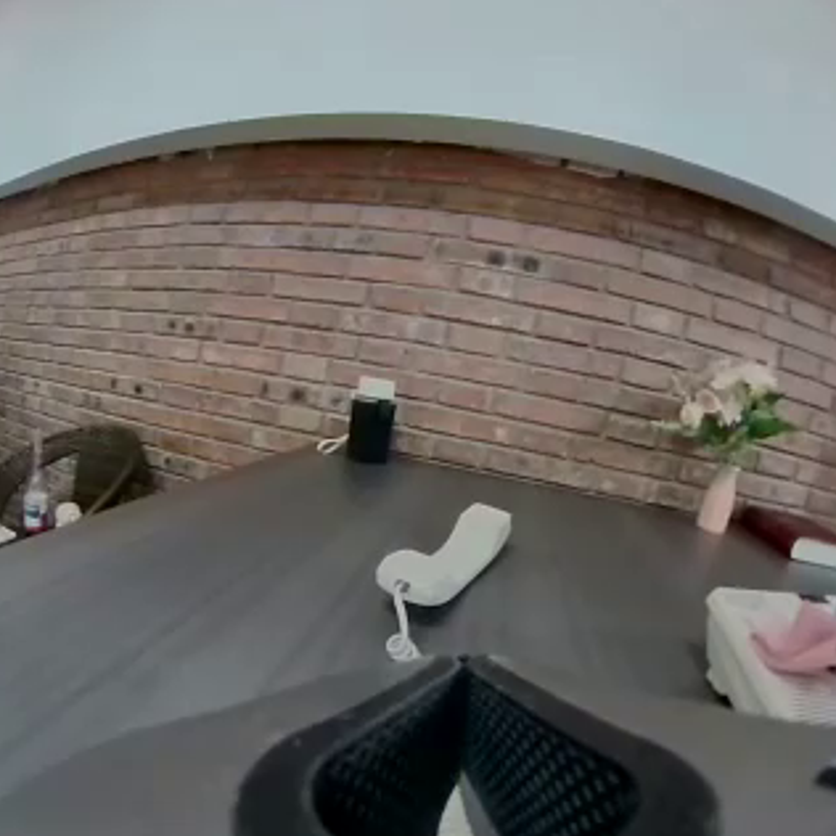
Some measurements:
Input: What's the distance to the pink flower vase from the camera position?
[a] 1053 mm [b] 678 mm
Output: [b] 678 mm
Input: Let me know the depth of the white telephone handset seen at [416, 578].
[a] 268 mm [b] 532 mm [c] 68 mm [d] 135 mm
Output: [a] 268 mm
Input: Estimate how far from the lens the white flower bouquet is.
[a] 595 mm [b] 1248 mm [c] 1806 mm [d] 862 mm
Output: [a] 595 mm
